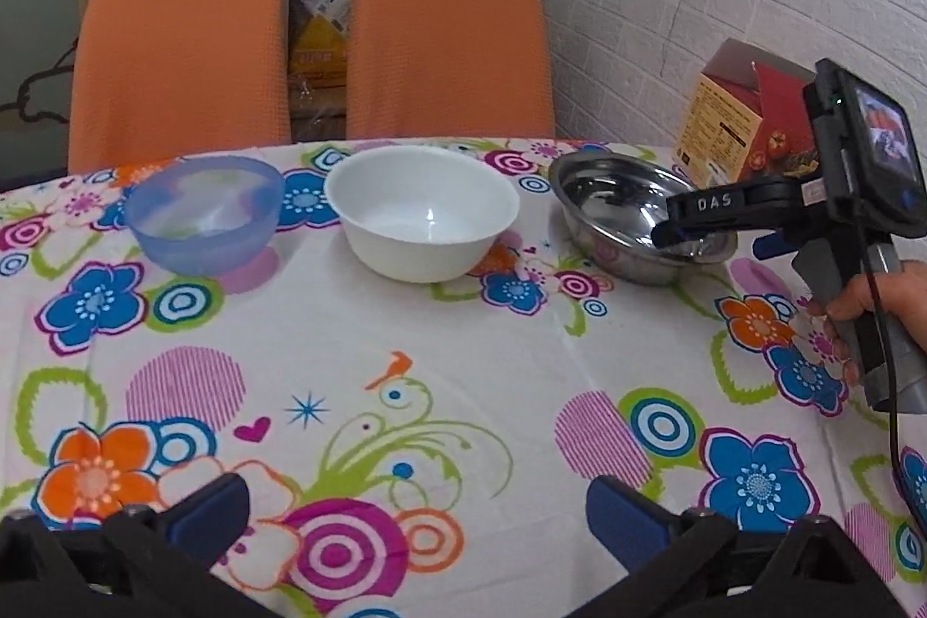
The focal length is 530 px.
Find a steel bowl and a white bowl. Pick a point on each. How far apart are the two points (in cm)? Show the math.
Steel bowl: at (624, 212), depth ≈ 36.9 cm
White bowl: at (421, 212), depth ≈ 35.0 cm
Difference in the image plane ≈ 15.2 cm
Depth difference = 36.9 - 35.0 = 1.9 cm
Straight-line distance = √(difference in the image plane² + depth difference²) = √(15.2² + 1.9²) = 15.3 cm
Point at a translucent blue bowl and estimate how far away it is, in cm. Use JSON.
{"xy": [205, 212], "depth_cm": 32.5}
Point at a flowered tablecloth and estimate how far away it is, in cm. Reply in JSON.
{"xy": [411, 362], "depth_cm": 27.0}
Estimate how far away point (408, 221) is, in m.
0.351
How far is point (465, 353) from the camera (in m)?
0.278
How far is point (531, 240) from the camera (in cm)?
35.9
